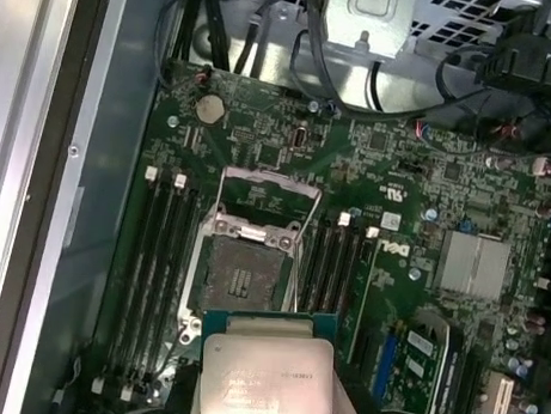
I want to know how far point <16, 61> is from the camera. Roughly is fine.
I'd estimate 34 cm.
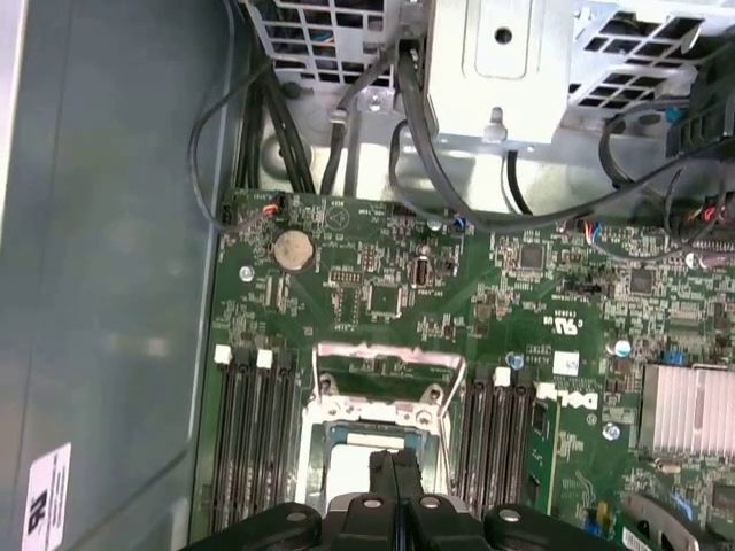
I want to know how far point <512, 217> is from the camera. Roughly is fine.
I'd estimate 24 cm.
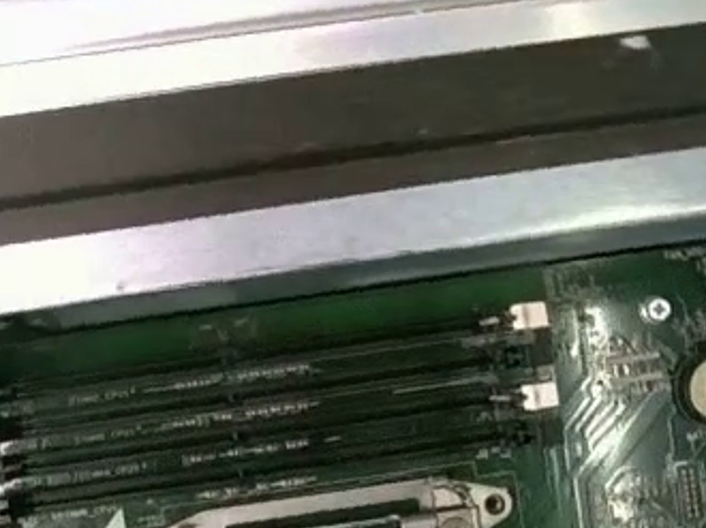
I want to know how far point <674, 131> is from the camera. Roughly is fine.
I'd estimate 9 cm.
